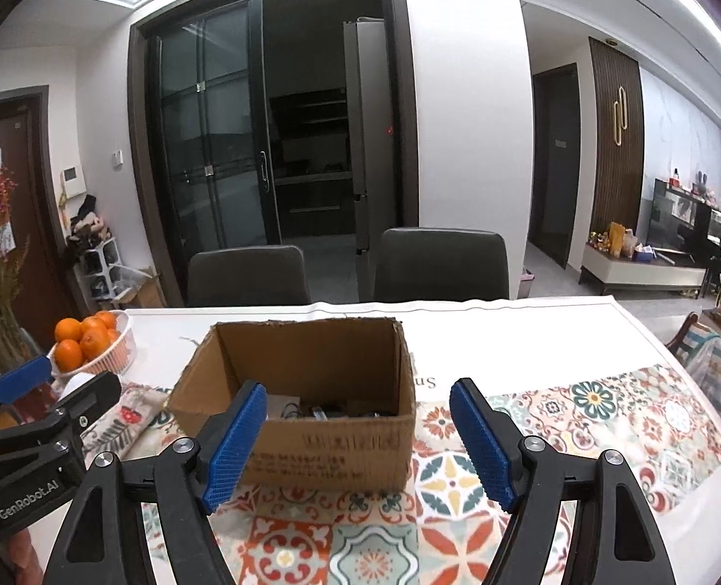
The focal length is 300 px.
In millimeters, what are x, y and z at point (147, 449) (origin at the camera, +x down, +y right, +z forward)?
(234, -322, 326)

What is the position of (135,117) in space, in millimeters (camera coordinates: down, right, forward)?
(-1019, -1274, 1145)

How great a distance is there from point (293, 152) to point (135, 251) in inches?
88.00

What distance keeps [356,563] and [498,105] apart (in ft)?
5.272

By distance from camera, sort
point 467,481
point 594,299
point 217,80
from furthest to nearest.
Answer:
point 217,80
point 594,299
point 467,481

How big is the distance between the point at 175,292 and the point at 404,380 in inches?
75.36

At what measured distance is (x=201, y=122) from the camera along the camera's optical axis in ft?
4.234

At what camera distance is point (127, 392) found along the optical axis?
0.354 m

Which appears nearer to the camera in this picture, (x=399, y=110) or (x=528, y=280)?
(x=399, y=110)

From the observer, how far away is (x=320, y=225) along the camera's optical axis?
3.401 metres

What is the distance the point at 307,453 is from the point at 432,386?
0.838 feet

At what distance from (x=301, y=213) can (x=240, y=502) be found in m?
3.322

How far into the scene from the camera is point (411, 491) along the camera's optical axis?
0.291 m

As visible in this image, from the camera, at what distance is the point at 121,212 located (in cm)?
140.2

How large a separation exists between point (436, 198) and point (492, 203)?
29.1 cm

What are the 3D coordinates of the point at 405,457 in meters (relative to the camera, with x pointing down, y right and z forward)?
(0.155, 0.043, 0.252)

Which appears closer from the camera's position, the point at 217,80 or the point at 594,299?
the point at 594,299

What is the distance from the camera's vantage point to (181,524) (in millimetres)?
43

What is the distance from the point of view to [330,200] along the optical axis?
3264 mm

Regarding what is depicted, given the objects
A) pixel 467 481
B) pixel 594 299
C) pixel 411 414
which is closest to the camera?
pixel 411 414

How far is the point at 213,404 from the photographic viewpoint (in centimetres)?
31.7

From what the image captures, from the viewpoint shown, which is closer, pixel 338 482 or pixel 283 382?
pixel 338 482

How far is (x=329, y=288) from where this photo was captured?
7.764 feet
